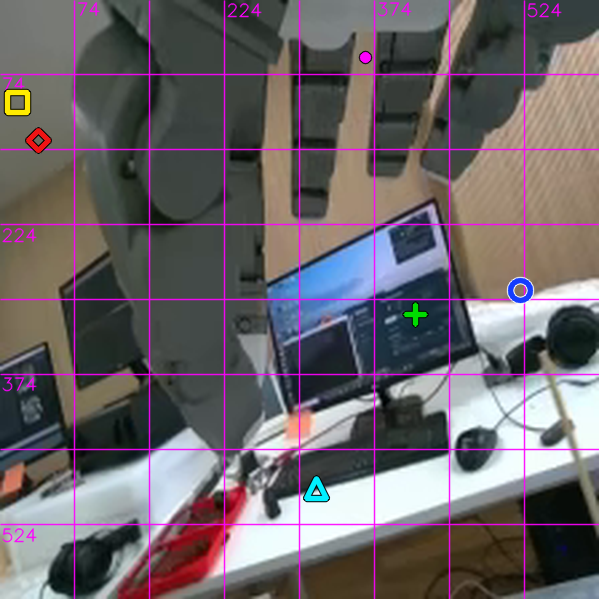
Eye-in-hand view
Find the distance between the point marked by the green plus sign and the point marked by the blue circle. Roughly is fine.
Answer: That's roughly 1.7 metres.
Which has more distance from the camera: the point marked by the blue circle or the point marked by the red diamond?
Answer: The point marked by the red diamond, by depth.
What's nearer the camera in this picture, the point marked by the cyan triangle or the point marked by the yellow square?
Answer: That's the point marked by the cyan triangle.
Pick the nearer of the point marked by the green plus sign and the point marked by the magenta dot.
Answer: Looks like the point marked by the green plus sign.
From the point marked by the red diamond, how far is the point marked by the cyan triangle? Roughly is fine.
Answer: My estimate is 3.1 metres.
